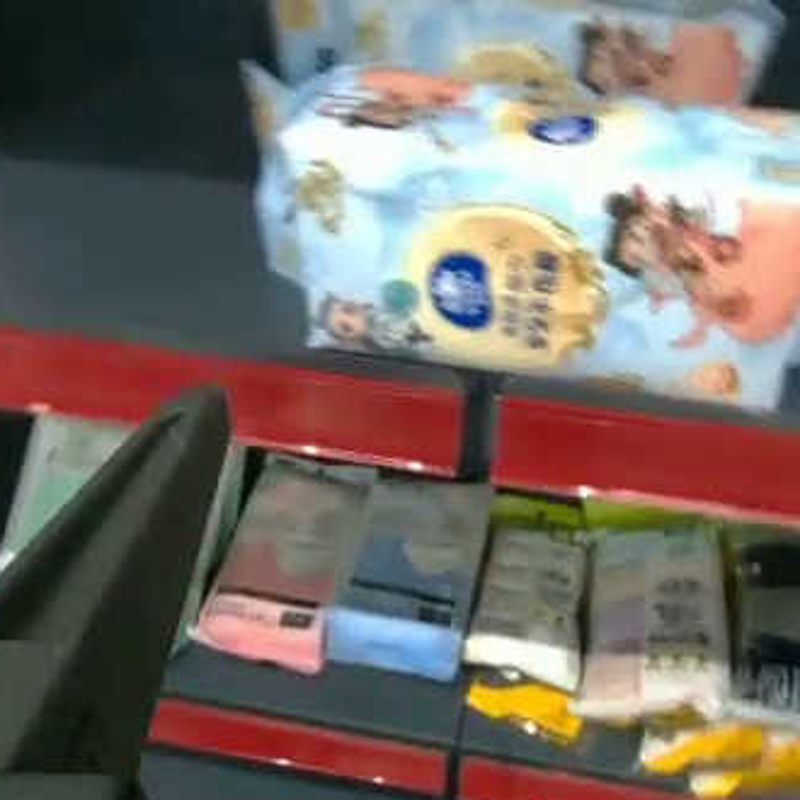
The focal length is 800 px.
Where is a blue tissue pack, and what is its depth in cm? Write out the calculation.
Position in the image: (403, 602)
Endpoints: (357, 563), (473, 587)
Size in pixels = sqrt((473 - 357)**2 + (587 - 563)**2) = 118 px
True size ~ 10.9 cm
Distance = focal length * true size / size in pixels = 800 * 10.9 / 118 = 73.9 cm
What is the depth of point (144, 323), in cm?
37.6
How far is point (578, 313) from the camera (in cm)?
31.1
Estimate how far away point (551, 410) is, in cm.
34.4
